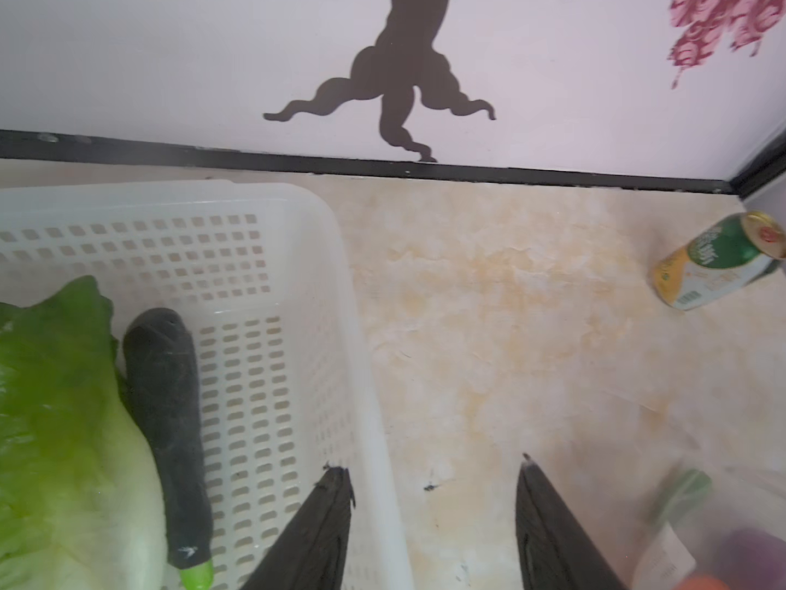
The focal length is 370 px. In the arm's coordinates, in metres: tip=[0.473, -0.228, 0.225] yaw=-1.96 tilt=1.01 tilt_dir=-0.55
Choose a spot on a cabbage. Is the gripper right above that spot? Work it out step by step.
Cabbage: pixel (12, 421)
Where the gripper would land: (373, 498)
Gap right in the image ≈ -0.158 m
Gap up in the image ≈ 0.027 m
Image right, in the arm's axes = (cos(yaw), sin(yaw)) = (cos(-1.96), sin(-1.96)) = (-0.379, -0.925)
Image up, in the arm's axes = (-sin(yaw), cos(yaw)) = (0.925, -0.379)
Move = gap right × image right + gap up × image up = -0.158 × (-0.379, -0.925) + 0.027 × (0.925, -0.379) = (0.085, 0.136) m
Goal = tip + move = (0.473, -0.228) + (0.085, 0.136) = (0.558, -0.092) m
Length of the move = √(0.085² + 0.136²) = 0.160 m
Lined up (within 0.02 m)? 0.160 ≥ 0.02, so no
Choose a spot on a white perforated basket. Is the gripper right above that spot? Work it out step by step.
White perforated basket: pixel (295, 207)
Where the gripper would land: (373, 498)
Gap right in the image ≈ -0.063 m
Gap up in the image ≈ 0.160 m
Image right, in the arm's axes = (cos(yaw), sin(yaw)) = (cos(-1.96), sin(-1.96)) = (-0.379, -0.925)
Image up, in the arm's axes = (-sin(yaw), cos(yaw)) = (0.925, -0.379)
Move = gap right × image right + gap up × image up = -0.063 × (-0.379, -0.925) + 0.160 × (0.925, -0.379) = (0.172, -0.002) m
Goal = tip + move = (0.473, -0.228) + (0.172, -0.002) = (0.645, -0.230) m
Length of the move = √(0.172² + (-0.002)²) = 0.172 m
Lined up (within 0.02 m)? 0.172 ≥ 0.02, so no
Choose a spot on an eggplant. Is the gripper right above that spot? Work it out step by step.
Eggplant: pixel (166, 410)
Where the gripper would land: (373, 498)
Gap right in the image ≈ -0.126 m
Gap up in the image ≈ 0.047 m
Image right, in the arm's axes = (cos(yaw), sin(yaw)) = (cos(-1.96), sin(-1.96)) = (-0.379, -0.925)
Image up, in the arm's axes = (-sin(yaw), cos(yaw)) = (0.925, -0.379)
Move = gap right × image right + gap up × image up = -0.126 × (-0.379, -0.925) + 0.047 × (0.925, -0.379) = (0.091, 0.099) m
Goal = tip + move = (0.473, -0.228) + (0.091, 0.099) = (0.564, -0.129) m
Length of the move = √(0.091² + 0.099²) = 0.134 m
Lined up (within 0.02 m)? 0.134 ≥ 0.02, so no
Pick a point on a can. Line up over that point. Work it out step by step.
Can: pixel (721, 259)
Where the gripper would land: (373, 498)
Gap right in the image ≈ 0.339 m
Gap up in the image ≈ 0.194 m
Image right, in the arm's axes = (cos(yaw), sin(yaw)) = (cos(-1.96), sin(-1.96)) = (-0.379, -0.925)
Image up, in the arm's axes = (-sin(yaw), cos(yaw)) = (0.925, -0.379)
Move = gap right × image right + gap up × image up = 0.339 × (-0.379, -0.925) + 0.194 × (0.925, -0.379) = (0.051, -0.387) m
Goal = tip + move = (0.473, -0.228) + (0.051, -0.387) = (0.524, -0.615) m
Length of the move = √(0.051² + (-0.387)²) = 0.390 m
Already lined up (within 0.02 m)? 0.390 ≥ 0.02, so no
